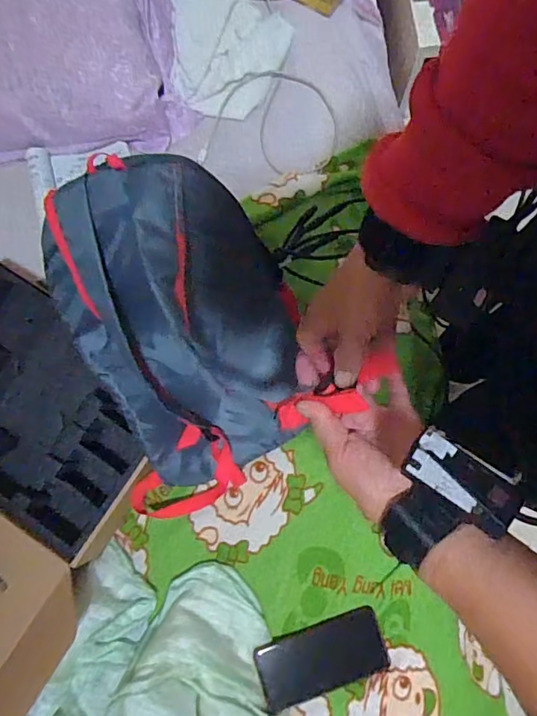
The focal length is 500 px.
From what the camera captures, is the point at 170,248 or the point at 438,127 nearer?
the point at 438,127

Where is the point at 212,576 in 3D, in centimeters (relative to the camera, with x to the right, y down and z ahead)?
(-7.3, 28.4, 64.5)

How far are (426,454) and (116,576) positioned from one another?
497 millimetres

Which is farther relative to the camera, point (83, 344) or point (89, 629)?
point (89, 629)

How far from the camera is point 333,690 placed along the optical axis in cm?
62.3

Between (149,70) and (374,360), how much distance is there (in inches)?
23.39

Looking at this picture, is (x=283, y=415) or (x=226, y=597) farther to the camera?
(x=226, y=597)

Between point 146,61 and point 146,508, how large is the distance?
25.31 inches

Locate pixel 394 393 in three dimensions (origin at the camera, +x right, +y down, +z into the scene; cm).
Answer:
(10.4, 2.9, 41.3)

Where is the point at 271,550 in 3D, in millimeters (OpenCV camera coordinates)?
(3, 255, 659)

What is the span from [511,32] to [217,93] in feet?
2.054

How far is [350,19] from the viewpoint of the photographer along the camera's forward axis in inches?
32.45

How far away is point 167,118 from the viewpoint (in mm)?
764

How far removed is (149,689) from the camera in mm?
564

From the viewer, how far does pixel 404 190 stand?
293mm

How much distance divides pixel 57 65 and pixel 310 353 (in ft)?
2.019

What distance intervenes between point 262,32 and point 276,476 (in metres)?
0.677

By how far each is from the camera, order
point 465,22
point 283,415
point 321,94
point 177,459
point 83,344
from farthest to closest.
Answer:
point 321,94, point 177,459, point 83,344, point 283,415, point 465,22

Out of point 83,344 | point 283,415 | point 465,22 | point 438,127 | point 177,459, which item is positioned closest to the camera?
point 465,22

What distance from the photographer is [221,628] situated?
0.621 m

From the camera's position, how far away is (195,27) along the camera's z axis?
771 mm

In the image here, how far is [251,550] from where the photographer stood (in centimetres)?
65.9

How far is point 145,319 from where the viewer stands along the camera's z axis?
0.546 m
